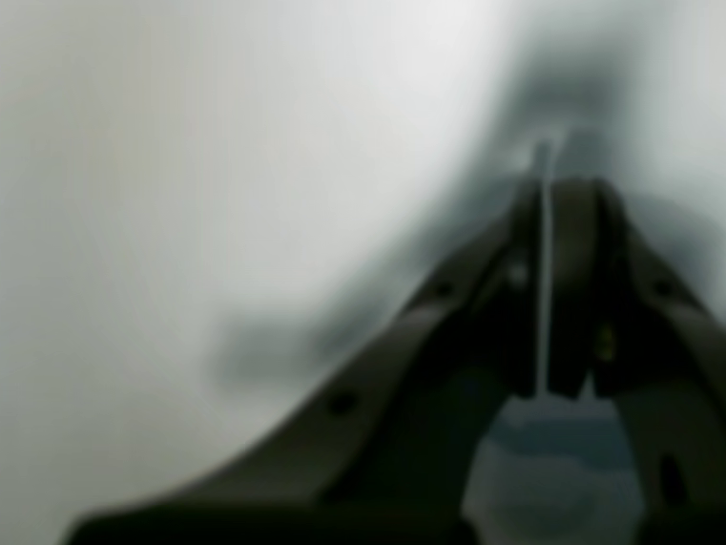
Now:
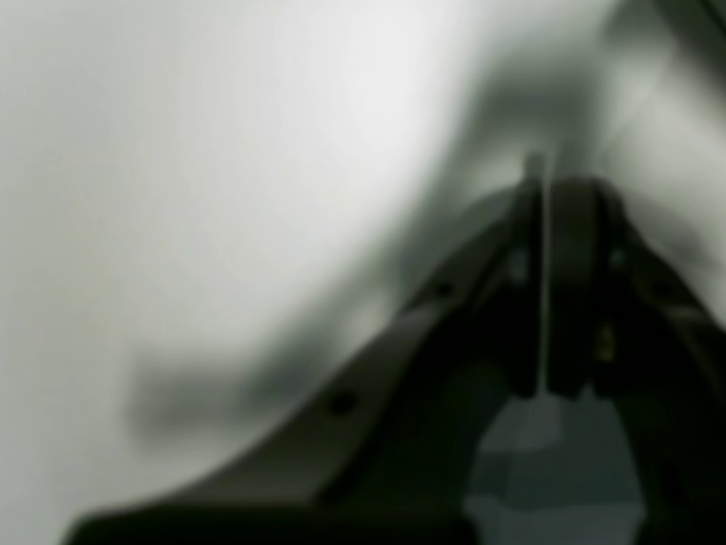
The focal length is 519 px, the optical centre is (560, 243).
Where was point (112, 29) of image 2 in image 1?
out of view
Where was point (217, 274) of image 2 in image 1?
[380, 22]
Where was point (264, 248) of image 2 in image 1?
out of view
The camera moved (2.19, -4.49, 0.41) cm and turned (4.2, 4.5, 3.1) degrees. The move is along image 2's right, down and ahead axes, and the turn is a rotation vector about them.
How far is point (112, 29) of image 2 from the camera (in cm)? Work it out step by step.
Match in image 1: out of view, so can't triangulate
Estimated depth ≈ 9.5 cm
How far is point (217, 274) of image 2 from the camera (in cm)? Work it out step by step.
Match in image 1: (380, 22)
Lens distortion: small
Corrected for the turn = (380, 22) rotated by (-4.2, -4.5, -3.1) degrees = (328, 71)
Parallax in y = 71 − 274 = -203 px
Pixels from centre = 71 − 243 = -172 px
Depth = (focal length × move down − pixels from centre × move ahead) ÷ parallax = (519 × (-4.49) − (-172) × 0.41) ÷ (-203) = (-2330.31 − (-70.52)) ÷ (-203) = -2259.79 ÷ (-203) = 11.1 cm
